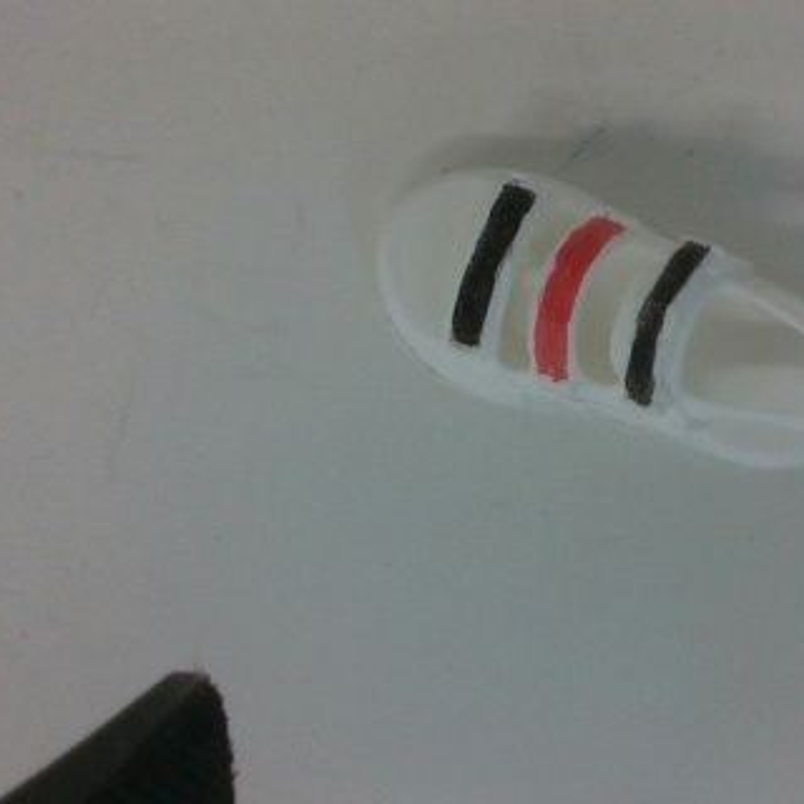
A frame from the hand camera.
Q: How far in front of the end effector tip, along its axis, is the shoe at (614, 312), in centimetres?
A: 15.2 centimetres or so.
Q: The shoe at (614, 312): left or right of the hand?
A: Right, judging by the image.
